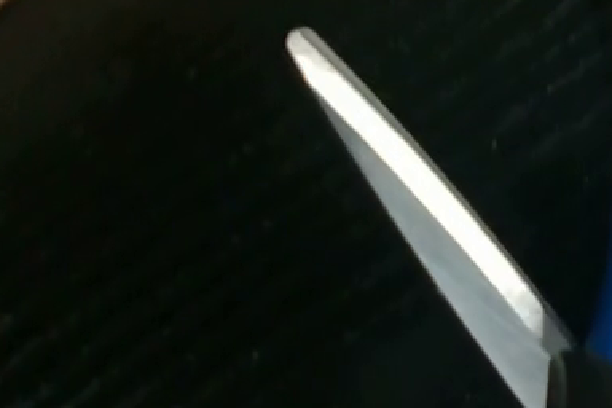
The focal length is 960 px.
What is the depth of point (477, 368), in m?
0.16
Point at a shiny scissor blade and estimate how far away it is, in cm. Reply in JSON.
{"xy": [488, 292], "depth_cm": 15.2}
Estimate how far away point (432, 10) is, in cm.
14.8
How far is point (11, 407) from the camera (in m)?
0.15
